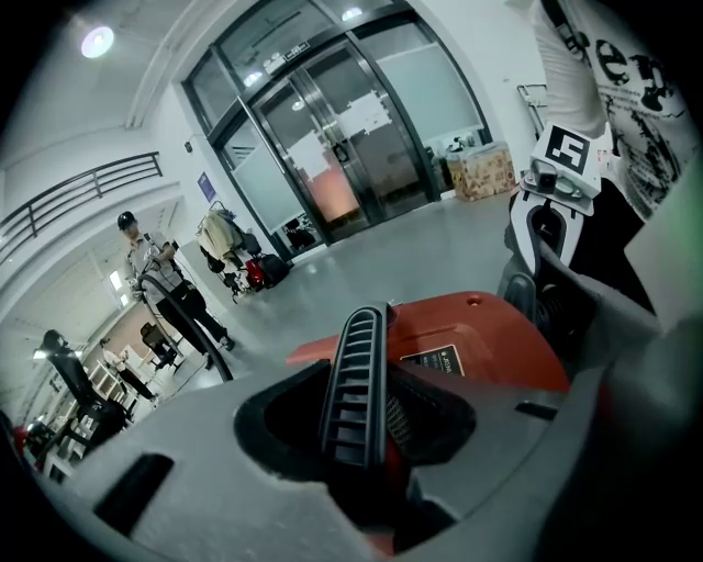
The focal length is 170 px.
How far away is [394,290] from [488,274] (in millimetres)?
488

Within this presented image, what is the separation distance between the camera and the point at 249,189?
2327 millimetres

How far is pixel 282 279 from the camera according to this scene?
2407mm

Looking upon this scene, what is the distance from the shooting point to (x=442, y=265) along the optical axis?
2.907ft

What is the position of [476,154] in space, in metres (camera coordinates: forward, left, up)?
(1.230, -1.301, 1.308)

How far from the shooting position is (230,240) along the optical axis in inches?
79.93

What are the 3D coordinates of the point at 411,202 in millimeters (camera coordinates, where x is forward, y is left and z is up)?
(2053, -814, 1044)

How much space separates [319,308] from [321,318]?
12.7 cm

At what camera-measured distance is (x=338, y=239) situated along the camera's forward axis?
8.415ft

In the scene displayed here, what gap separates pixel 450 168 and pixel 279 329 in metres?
2.494

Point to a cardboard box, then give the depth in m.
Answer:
(483, 169), 1.256 m

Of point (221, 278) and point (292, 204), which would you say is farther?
point (221, 278)

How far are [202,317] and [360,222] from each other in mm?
2232

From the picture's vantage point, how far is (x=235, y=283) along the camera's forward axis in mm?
2636

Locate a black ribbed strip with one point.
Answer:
(357, 384)

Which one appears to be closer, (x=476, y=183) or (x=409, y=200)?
(x=476, y=183)

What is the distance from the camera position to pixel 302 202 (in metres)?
2.256

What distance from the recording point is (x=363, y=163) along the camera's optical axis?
6.184ft

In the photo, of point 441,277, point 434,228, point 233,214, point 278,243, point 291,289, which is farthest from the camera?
point 278,243
